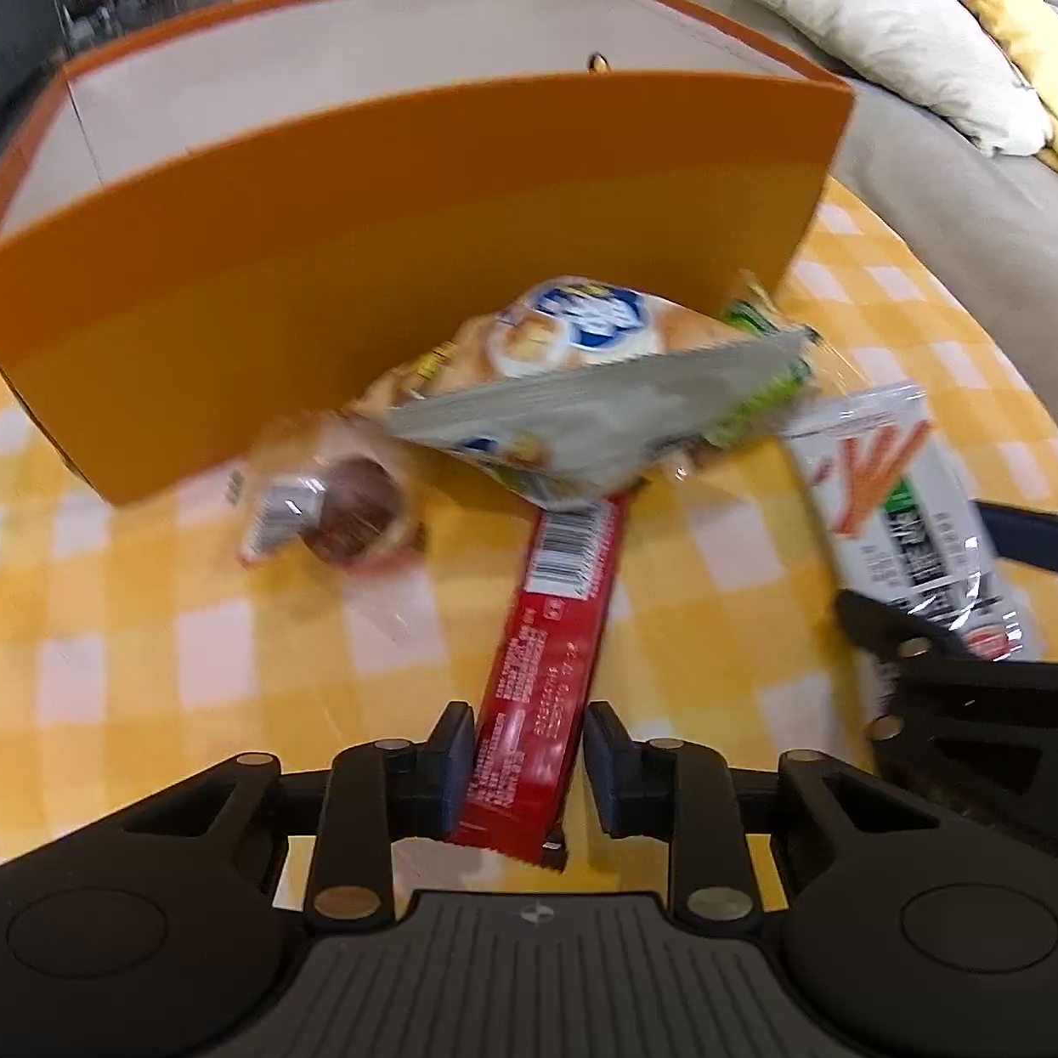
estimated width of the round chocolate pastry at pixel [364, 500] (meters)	0.031
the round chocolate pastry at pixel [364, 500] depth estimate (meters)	0.168
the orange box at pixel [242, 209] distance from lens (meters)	0.125
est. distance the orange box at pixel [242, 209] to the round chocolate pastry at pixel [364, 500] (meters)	0.086
